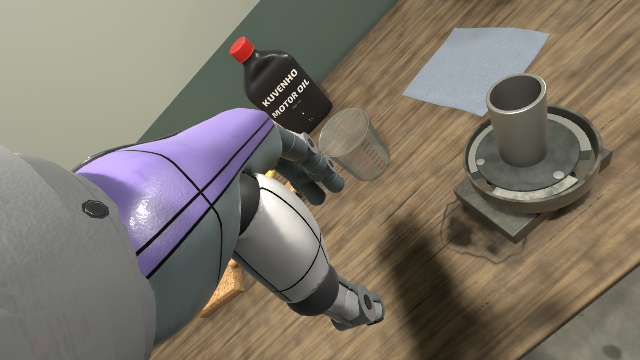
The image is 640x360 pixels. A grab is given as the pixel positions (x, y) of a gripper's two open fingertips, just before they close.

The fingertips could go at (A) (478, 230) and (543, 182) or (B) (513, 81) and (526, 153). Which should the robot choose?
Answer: B

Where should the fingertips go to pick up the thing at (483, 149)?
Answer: [[468, 118], [568, 88]]

